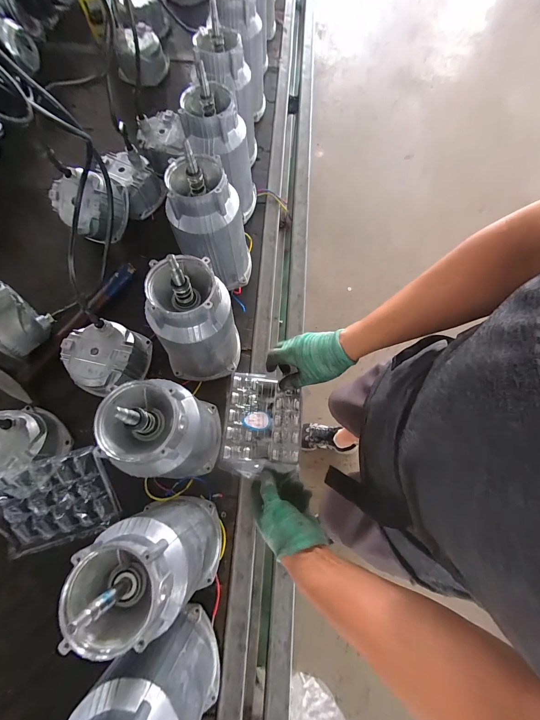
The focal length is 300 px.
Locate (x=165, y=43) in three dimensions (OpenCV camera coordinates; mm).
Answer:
(-300, -905, 868)

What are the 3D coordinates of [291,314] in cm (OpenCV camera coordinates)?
(4.4, -9.3, 62.6)

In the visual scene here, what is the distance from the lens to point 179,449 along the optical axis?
1.176ft

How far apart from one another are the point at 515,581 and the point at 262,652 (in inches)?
47.62

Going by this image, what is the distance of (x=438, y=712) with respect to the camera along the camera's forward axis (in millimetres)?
252

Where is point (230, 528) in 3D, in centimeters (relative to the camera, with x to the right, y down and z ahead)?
(-6.5, 27.5, 49.1)

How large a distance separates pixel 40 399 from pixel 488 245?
0.713m

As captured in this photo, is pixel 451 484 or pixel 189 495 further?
pixel 189 495

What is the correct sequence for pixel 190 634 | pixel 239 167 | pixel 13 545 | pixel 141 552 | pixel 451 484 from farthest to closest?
pixel 239 167 > pixel 13 545 > pixel 190 634 > pixel 141 552 > pixel 451 484

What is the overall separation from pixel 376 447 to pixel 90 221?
0.665m

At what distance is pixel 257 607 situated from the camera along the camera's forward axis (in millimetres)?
986

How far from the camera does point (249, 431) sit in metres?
0.505

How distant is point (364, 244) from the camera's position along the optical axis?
2012 millimetres

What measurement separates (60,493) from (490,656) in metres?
0.548

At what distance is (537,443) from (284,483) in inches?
13.62

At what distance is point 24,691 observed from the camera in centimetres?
42.6

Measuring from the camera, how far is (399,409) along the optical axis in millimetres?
401

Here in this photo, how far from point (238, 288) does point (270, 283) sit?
67 mm

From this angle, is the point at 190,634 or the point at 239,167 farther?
the point at 239,167

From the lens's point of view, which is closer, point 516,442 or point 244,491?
point 516,442

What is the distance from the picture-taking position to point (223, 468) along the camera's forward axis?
0.501 meters

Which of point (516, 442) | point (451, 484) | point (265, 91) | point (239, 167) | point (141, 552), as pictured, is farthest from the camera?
point (265, 91)

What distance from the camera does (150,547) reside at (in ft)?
0.987
